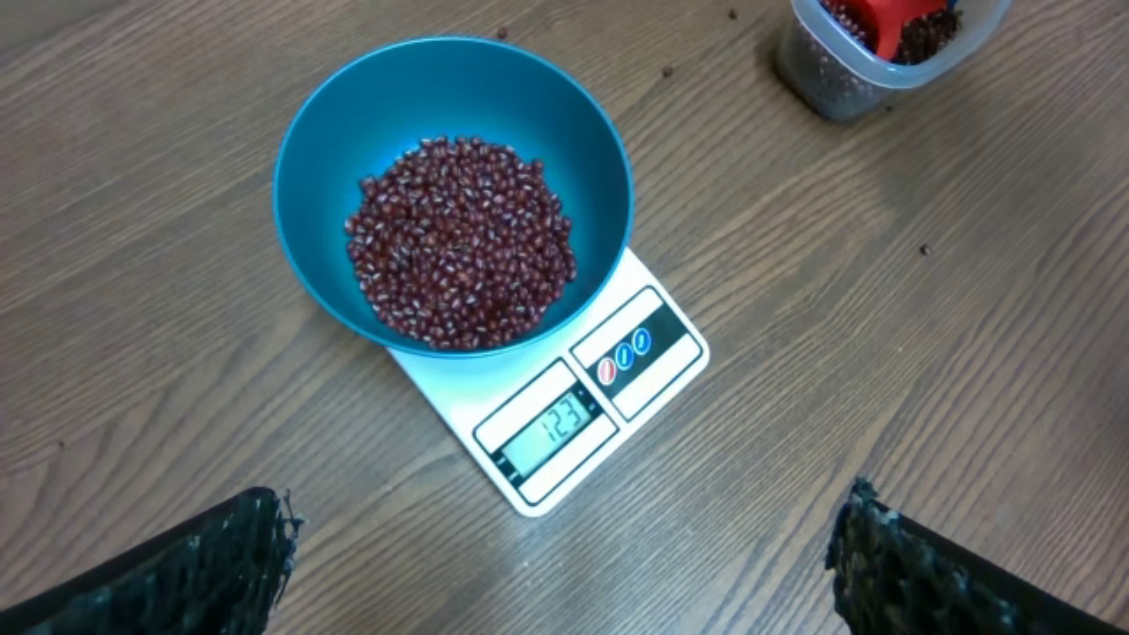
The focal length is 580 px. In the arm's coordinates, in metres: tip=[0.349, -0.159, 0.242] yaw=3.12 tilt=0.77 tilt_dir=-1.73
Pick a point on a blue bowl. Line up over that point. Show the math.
Blue bowl: pixel (433, 87)
Spot straight below the gripper: (509, 508)
Error right in the picture ≈ -0.053 m
Error up in the picture ≈ 0.220 m
Picture right, in the arm's axes = (cos(yaw), sin(yaw)) = (cos(3.12), sin(3.12)) = (-1.000, 0.022)
Picture up, in the arm's axes = (-sin(yaw), cos(yaw)) = (-0.022, -1.000)
Move = error right × picture right + error up × picture up = -0.053 × (-1.000, 0.022) + 0.220 × (-0.022, -1.000) = (0.048, -0.221) m
Goal = tip + move = (0.349, -0.159) + (0.048, -0.221) = (0.397, -0.380) m
Distance to move = √(0.048² + (-0.221)²) = 0.226 m
Already lined up (within 0.02 m)? 0.226 ≥ 0.02, so no
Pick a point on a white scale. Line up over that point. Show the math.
White scale: pixel (542, 406)
Spot straight below the gripper: (509, 508)
Error right in the picture ≈ 0.016 m
Error up in the picture ≈ 0.055 m
Picture right, in the arm's axes = (cos(yaw), sin(yaw)) = (cos(3.12), sin(3.12)) = (-1.000, 0.022)
Picture up, in the arm's axes = (-sin(yaw), cos(yaw)) = (-0.022, -1.000)
Move = error right × picture right + error up × picture up = 0.016 × (-1.000, 0.022) + 0.055 × (-0.022, -1.000) = (-0.017, -0.055) m
Goal = tip + move = (0.349, -0.159) + (-0.017, -0.055) = (0.332, -0.214) m
Distance to move = √((-0.017)² + (-0.055)²) = 0.058 m
Already lined up (within 0.02 m)? 0.058 ≥ 0.02, so no
